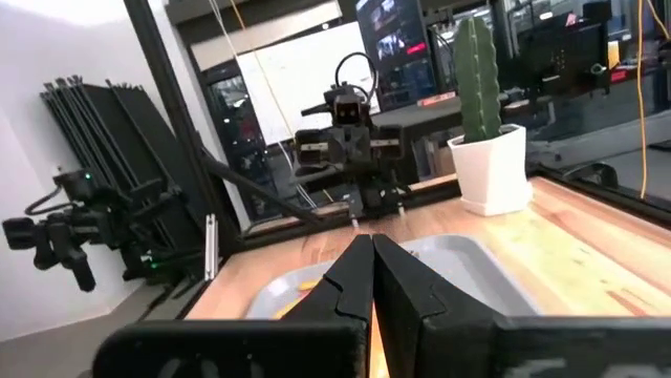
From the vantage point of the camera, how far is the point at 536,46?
210.5 cm

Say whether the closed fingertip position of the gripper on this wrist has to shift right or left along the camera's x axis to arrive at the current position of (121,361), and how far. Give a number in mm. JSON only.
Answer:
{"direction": "left", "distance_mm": 33}

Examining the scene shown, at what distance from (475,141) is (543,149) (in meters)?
3.43

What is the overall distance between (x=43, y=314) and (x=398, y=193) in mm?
3260

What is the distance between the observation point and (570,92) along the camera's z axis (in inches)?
85.02

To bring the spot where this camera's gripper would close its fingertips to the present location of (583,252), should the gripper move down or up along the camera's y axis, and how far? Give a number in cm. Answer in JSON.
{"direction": "down", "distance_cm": 6.7}

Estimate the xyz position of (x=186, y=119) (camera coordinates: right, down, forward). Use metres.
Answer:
(-0.346, -0.153, 0.743)

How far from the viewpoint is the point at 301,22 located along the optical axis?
348.0 cm

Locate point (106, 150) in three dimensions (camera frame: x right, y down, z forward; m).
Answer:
(-1.885, -0.301, 2.666)

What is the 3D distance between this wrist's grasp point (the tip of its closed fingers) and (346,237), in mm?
623

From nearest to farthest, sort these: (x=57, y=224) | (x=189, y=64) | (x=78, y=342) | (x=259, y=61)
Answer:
(x=57, y=224) → (x=78, y=342) → (x=259, y=61) → (x=189, y=64)

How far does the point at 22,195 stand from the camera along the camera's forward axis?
94.22 inches

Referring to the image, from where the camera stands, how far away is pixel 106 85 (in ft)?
9.84

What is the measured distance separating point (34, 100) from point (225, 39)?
1766 millimetres

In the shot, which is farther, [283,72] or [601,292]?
[283,72]

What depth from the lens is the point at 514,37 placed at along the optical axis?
11.334ft

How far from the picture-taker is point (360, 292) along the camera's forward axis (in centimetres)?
6.7

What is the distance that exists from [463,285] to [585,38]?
236.5cm

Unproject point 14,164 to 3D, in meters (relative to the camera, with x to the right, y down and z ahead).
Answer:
(-2.332, -0.170, 2.368)

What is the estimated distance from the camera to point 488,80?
60.2cm

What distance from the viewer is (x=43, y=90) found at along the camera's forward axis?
258.0 cm

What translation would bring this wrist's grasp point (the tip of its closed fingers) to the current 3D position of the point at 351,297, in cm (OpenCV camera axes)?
(-0.9, 0.2, -4.5)

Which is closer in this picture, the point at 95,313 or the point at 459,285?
the point at 459,285

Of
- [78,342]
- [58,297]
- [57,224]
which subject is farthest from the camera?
[58,297]

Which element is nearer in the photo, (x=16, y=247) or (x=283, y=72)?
(x=16, y=247)

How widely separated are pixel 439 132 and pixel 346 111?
28.46 inches

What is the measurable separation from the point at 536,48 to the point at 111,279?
12.147ft
